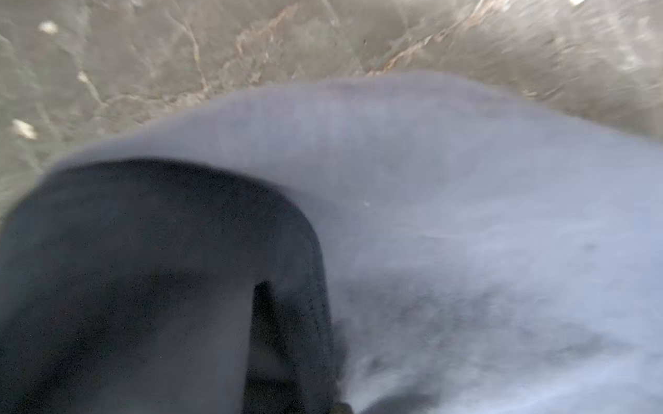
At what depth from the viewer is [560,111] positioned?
0.397ft

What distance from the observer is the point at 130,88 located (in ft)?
0.340

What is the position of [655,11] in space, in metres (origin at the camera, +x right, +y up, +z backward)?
(0.107, 0.060, -0.125)

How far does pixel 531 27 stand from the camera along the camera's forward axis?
0.119 meters

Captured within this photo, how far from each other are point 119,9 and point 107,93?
22mm

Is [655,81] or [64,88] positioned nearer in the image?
[64,88]

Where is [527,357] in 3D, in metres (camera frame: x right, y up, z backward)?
(0.053, -0.038, -0.094)

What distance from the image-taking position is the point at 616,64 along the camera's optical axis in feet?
0.407

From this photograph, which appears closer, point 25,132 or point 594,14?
point 25,132

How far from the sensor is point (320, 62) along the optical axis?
0.111 meters

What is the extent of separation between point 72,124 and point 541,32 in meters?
0.148

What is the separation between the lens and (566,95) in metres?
0.122

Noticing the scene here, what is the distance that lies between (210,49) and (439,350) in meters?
0.104

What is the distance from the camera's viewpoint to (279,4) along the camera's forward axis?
108 millimetres

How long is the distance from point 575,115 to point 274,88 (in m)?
0.099

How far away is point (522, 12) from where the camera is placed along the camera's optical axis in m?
0.119

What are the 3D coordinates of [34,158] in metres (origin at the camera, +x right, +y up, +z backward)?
(-0.088, 0.013, -0.101)

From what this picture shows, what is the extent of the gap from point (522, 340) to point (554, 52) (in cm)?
8.7

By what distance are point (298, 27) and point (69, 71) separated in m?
0.068

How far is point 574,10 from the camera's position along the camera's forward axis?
12.1 cm

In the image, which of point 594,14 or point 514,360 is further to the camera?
point 594,14
